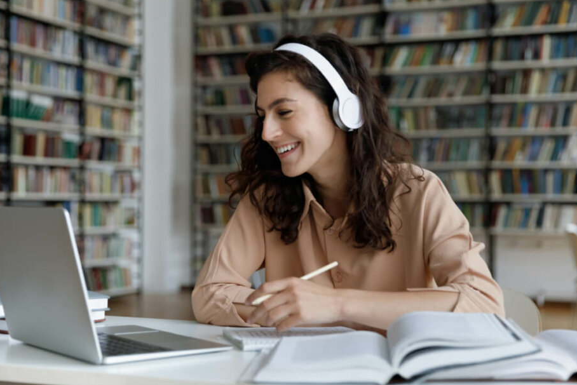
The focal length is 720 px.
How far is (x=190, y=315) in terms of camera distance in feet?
16.4

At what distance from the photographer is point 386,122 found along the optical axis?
1626 mm

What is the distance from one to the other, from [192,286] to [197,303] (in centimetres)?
555

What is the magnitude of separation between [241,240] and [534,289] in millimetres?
4938

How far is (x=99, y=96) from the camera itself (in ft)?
19.5

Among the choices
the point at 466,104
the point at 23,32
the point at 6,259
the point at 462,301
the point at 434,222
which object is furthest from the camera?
the point at 466,104

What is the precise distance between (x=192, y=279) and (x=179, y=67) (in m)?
2.03

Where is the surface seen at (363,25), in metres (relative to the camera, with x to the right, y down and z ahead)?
(0.66, -1.46, 6.32)

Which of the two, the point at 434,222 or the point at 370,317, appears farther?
the point at 434,222

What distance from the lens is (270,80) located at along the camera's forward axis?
153 centimetres

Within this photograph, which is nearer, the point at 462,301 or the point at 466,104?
the point at 462,301

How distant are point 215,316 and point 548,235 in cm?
500

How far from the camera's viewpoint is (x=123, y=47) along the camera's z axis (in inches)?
251

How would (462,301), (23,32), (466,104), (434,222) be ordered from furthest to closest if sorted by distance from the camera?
(466,104), (23,32), (434,222), (462,301)

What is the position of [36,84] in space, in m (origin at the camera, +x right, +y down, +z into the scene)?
(-1.84, -0.79, 5.27)

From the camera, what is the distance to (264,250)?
1.63m

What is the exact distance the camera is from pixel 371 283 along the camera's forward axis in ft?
4.91

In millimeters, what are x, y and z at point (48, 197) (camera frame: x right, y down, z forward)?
(-1805, 41, 5423)

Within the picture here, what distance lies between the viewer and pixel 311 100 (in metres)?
1.52

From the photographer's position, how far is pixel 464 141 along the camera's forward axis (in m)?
6.03

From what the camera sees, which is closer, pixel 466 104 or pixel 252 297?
pixel 252 297

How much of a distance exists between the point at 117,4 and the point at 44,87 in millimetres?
1241

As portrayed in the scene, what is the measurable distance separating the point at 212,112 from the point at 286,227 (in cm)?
537
